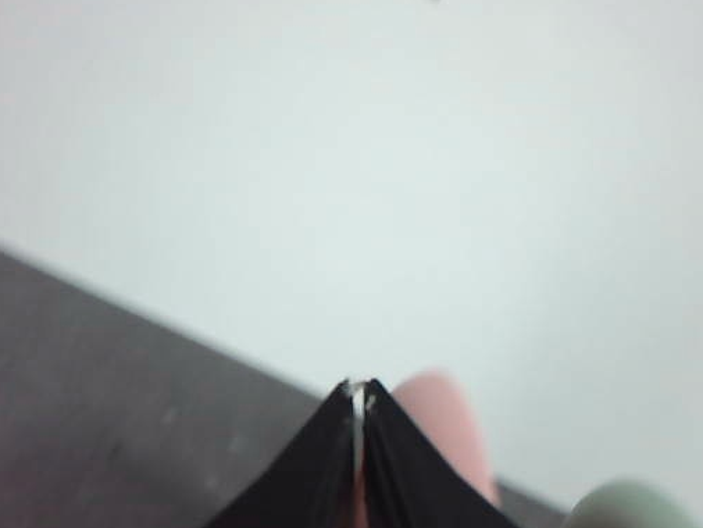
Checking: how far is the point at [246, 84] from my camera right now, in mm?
685 millimetres
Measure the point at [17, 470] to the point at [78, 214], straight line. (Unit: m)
0.358 metres
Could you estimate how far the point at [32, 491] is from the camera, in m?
0.397 metres
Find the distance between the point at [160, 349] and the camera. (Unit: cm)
69.8 centimetres
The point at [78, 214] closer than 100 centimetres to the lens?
yes
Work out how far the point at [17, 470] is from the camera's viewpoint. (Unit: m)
0.406 metres
